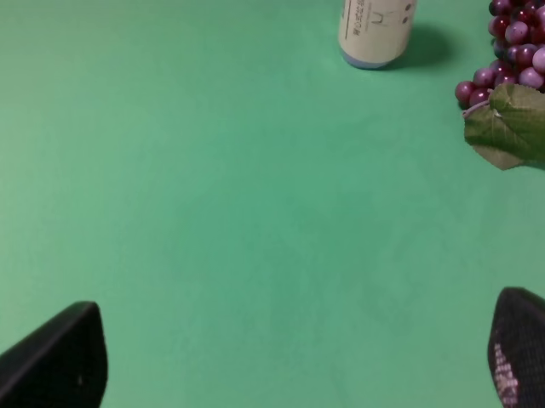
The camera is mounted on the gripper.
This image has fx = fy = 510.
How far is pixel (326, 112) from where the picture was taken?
Approx. 435 mm.
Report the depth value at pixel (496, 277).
Approx. 357 mm.
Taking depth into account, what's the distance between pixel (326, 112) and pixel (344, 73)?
Approx. 48 mm.
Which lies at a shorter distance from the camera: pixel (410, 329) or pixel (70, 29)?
Pixel (410, 329).
